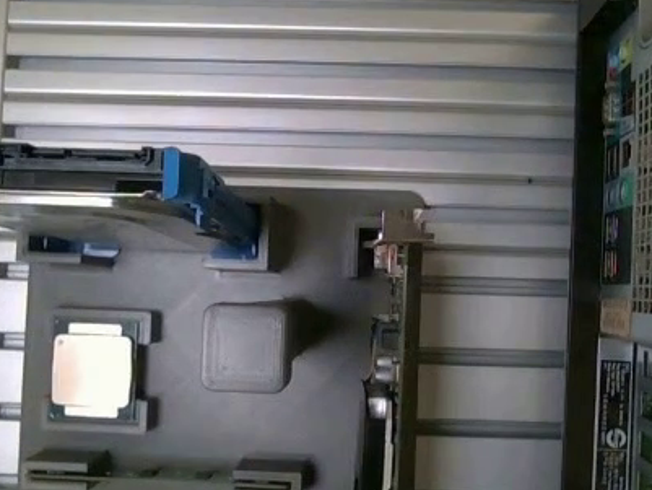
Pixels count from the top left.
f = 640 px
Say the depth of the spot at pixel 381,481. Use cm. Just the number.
27.1
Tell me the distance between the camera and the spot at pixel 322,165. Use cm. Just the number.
36.5
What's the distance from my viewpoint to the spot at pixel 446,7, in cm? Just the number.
36.7
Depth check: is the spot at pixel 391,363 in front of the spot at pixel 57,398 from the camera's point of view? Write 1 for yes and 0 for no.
1
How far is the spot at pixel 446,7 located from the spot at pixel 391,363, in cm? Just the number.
21.1
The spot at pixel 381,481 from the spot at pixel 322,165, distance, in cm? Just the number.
17.6
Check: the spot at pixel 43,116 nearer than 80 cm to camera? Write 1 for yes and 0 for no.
1
